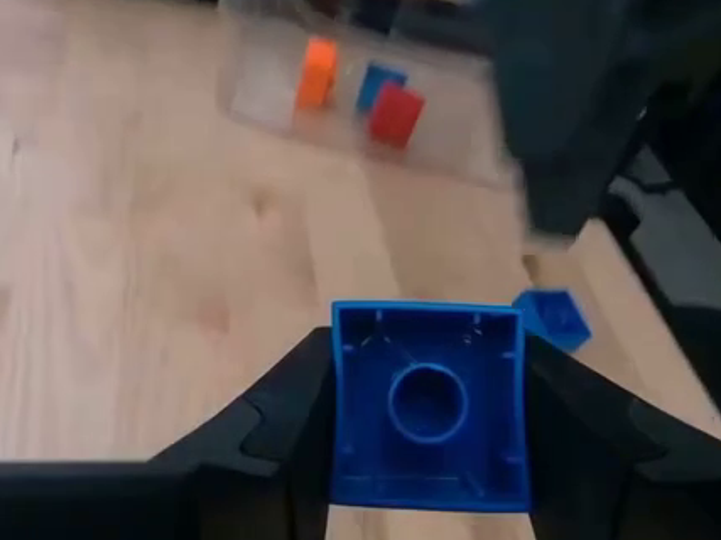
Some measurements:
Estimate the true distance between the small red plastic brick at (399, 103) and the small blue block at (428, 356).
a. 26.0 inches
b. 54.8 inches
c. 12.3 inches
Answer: c.
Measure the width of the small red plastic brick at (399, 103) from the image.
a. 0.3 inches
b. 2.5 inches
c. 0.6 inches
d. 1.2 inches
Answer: d.
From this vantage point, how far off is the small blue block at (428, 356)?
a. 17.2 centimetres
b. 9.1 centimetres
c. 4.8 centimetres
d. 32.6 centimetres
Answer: b.
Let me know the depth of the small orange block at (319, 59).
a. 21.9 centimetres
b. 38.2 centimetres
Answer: b.
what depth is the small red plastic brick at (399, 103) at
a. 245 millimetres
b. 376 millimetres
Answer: b.
